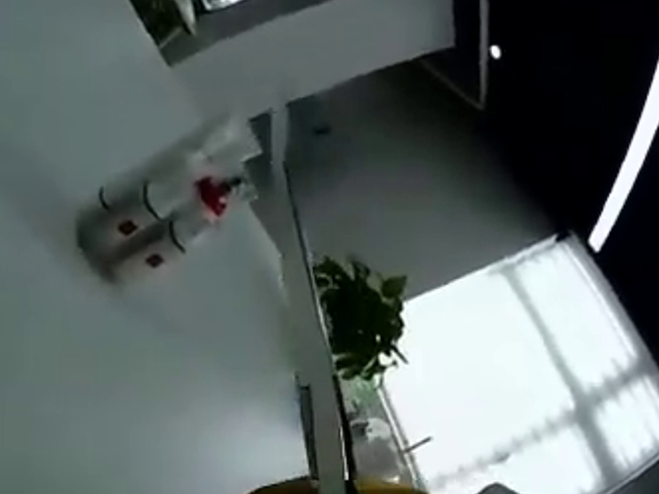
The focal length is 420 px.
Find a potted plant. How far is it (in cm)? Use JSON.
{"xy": [363, 301], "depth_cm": 121.0}
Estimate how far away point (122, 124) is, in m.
0.519
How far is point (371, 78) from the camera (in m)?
3.657
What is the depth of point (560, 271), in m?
2.632
